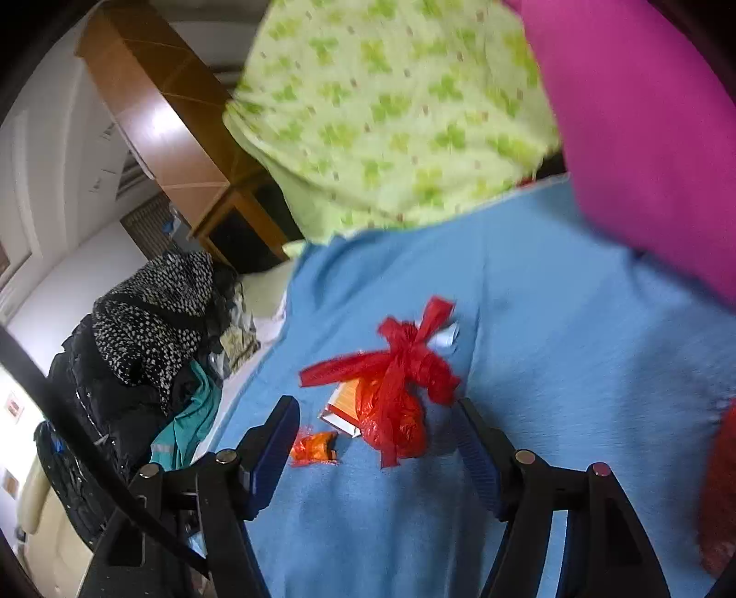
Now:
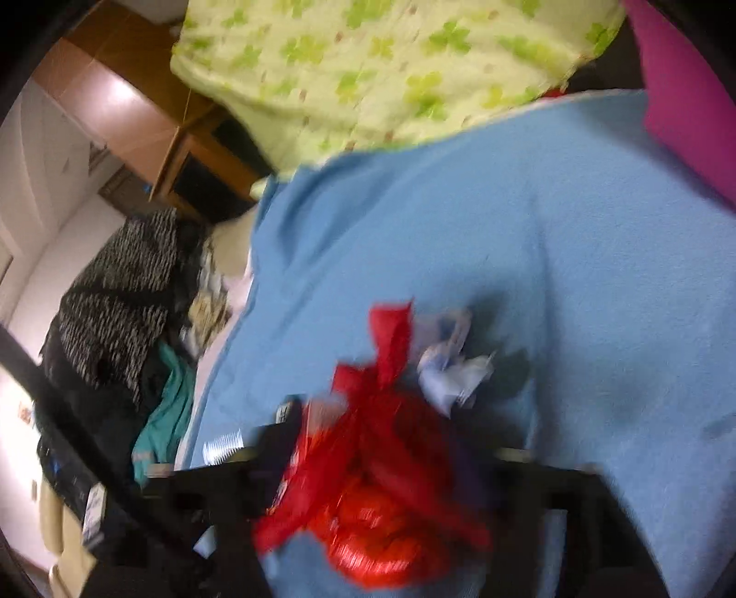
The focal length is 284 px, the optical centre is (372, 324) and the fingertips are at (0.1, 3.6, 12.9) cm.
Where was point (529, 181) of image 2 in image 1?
[488, 252]
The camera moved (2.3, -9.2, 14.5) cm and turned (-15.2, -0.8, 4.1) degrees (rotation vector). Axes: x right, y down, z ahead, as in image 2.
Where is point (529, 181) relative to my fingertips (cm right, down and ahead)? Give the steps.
In image 1: (488, 252)
Lens distortion: too large to triangulate
Estimated depth ≈ 22.0 cm
Right of the camera ≈ 15.3 cm
Down from the camera ≈ -14.0 cm
Offset = (right, down, depth) − fingertips = (15.3, -14.0, 22.0) − (0.1, 3.6, 12.9) = (15.2, -17.6, 9.1) cm
Between the fingers? no
